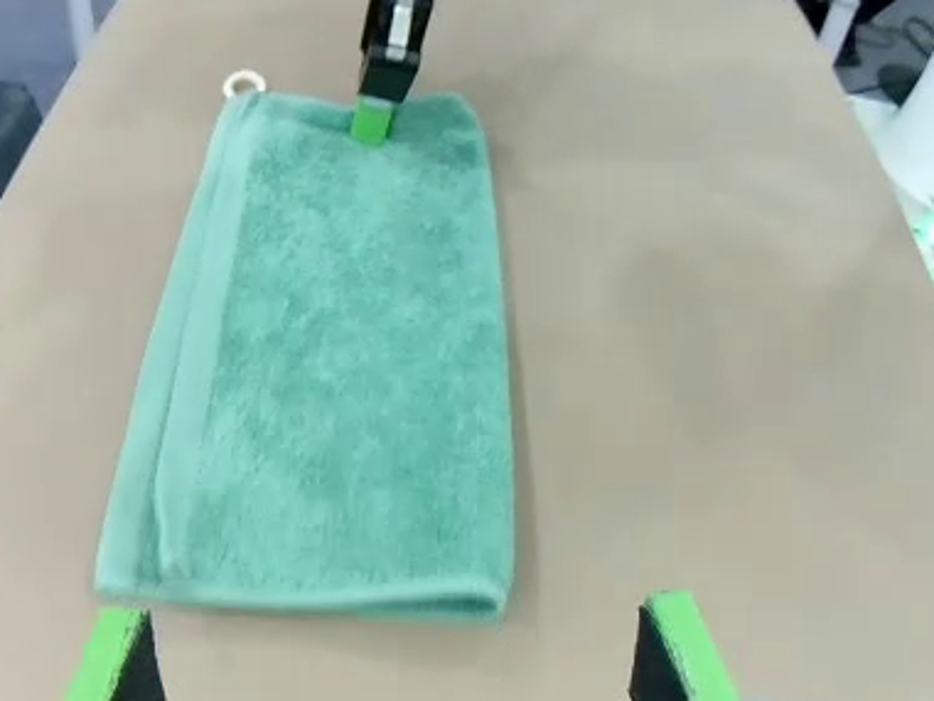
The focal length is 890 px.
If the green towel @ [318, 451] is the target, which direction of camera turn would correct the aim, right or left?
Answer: Left.
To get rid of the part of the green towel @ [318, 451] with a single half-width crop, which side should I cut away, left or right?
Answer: Left.
